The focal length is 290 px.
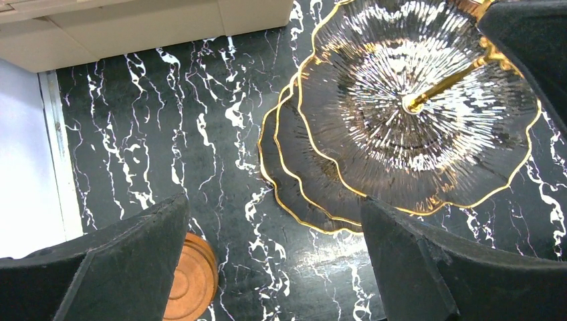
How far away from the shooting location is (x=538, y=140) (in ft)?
1.560

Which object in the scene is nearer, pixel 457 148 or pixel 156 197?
pixel 457 148

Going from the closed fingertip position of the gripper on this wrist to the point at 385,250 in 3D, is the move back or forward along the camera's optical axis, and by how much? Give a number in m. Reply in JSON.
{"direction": "back", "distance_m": 0.034}

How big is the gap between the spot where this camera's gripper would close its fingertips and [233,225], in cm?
30.4

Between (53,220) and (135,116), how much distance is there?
0.641 ft

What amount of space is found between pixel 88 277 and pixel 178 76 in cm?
43.6

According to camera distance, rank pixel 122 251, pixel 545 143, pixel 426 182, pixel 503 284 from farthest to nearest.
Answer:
pixel 545 143
pixel 426 182
pixel 122 251
pixel 503 284

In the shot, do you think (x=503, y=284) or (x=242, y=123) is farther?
(x=242, y=123)

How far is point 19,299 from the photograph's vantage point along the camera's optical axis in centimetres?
5.4

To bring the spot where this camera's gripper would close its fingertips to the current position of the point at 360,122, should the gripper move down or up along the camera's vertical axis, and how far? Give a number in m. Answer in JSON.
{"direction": "up", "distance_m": 0.046}

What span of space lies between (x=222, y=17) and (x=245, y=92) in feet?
0.367

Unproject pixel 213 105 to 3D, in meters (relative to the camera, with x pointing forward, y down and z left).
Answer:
(0.456, -0.091, 0.102)

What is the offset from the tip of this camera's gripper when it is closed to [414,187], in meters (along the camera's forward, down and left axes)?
(0.042, -0.002, -0.093)

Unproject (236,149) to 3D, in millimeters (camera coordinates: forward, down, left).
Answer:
(450, -22, 65)

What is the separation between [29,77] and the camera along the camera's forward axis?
1.459 feet

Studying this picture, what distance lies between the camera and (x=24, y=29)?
33.6cm

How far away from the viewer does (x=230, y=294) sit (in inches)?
16.74

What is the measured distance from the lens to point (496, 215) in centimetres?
45.8

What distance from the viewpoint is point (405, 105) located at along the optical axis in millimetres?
201

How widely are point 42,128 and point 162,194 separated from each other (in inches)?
8.62

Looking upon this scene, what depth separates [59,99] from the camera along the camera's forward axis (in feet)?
1.464

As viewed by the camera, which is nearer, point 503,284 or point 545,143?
point 503,284

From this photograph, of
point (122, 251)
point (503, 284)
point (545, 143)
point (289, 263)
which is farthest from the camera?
point (545, 143)

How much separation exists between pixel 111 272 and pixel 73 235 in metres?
0.435

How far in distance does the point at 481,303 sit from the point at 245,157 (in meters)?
0.401

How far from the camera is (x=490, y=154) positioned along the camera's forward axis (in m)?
0.188

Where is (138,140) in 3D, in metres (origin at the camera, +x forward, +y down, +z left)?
(0.444, -0.035, 0.216)
